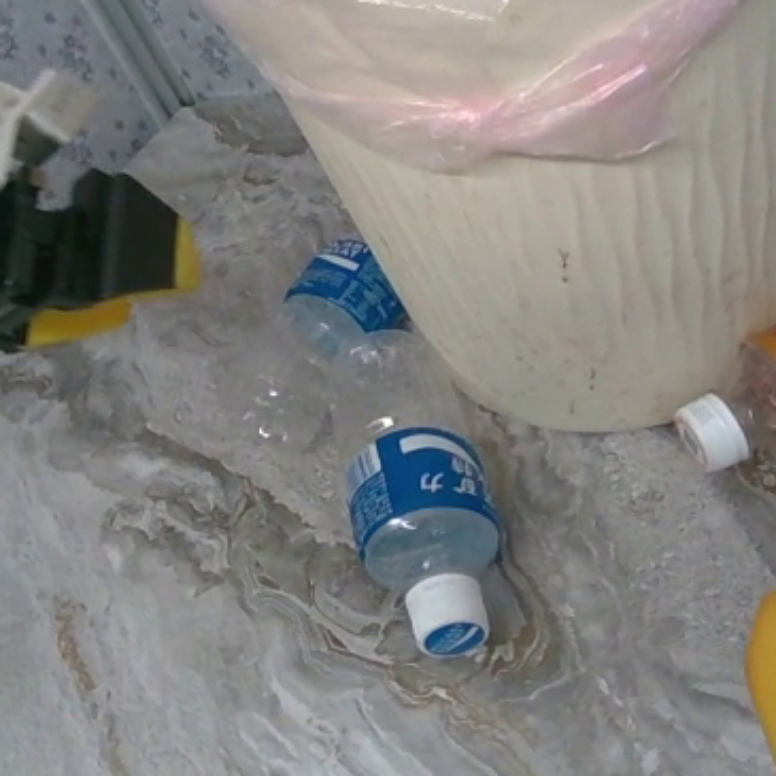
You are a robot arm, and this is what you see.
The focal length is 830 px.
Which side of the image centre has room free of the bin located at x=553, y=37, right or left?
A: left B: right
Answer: A
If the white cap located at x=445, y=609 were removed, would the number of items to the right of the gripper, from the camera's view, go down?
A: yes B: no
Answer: A
